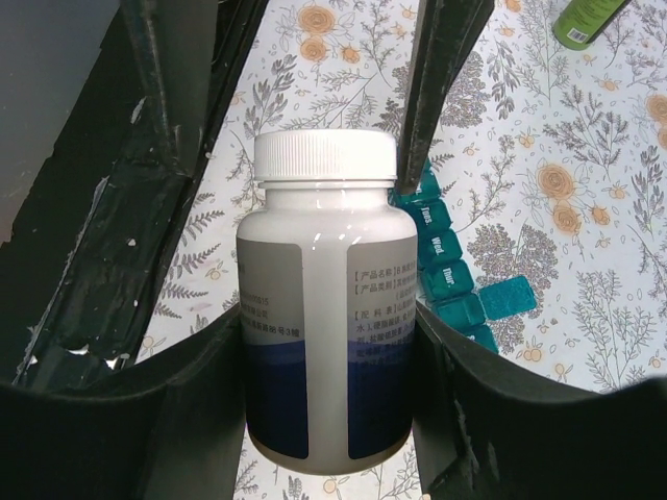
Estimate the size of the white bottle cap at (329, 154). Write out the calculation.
True span: about 3.6 cm
Edge pixels: (254, 155), (396, 154)
Span in the image = sqrt((396 - 254)^2 + (155 - 154)^2) = 142 px
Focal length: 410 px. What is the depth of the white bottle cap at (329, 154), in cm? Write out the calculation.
Depth = focal length * true span / span in the image = 410 * 3.6 / 142 = 10.4 cm
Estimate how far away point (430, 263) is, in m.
0.346
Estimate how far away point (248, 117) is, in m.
0.390
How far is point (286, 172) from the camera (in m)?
0.097
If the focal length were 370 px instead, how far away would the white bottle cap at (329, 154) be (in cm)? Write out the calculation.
Depth = focal length * true span / span in the image = 370 * 3.6 / 142 = 9.4 cm
